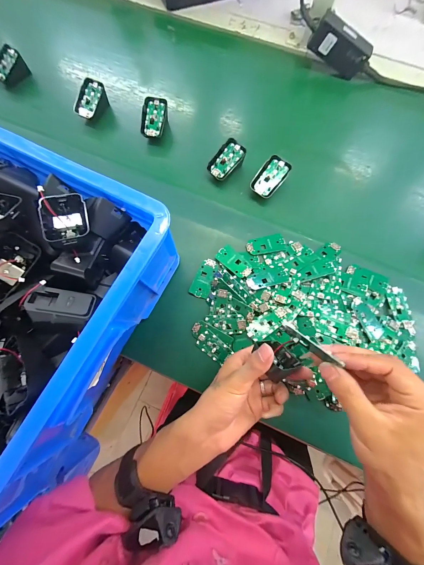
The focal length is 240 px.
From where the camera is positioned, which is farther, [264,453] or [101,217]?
[264,453]

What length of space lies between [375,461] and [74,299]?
31.5 centimetres

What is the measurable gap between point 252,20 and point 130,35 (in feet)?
1.155

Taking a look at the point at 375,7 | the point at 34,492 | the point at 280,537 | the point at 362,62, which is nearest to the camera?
the point at 34,492

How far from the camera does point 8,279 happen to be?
0.263 metres

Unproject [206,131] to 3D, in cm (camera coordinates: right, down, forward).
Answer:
(-1.7, -42.9, 67.4)

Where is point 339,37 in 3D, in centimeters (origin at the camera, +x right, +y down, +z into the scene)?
(23.8, -45.6, 44.2)

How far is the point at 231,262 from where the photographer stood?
384 mm

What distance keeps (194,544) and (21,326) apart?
1.079 ft

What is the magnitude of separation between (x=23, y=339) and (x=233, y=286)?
265 mm

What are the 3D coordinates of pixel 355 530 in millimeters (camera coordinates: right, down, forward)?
(140, 242, 231)

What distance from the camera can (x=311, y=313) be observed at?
344 millimetres

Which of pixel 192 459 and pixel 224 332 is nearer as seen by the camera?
pixel 192 459

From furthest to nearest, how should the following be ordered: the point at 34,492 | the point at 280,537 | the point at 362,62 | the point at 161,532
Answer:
the point at 362,62
the point at 280,537
the point at 34,492
the point at 161,532

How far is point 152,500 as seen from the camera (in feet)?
0.868

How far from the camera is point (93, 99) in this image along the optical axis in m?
0.457

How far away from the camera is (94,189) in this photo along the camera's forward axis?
10.92 inches

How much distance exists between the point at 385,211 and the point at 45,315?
81.7cm

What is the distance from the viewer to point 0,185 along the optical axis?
10.39 inches

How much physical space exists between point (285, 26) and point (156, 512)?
0.894 meters

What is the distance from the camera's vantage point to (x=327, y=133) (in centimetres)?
62.9

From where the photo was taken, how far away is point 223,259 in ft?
1.279

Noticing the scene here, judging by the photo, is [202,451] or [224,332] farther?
[224,332]
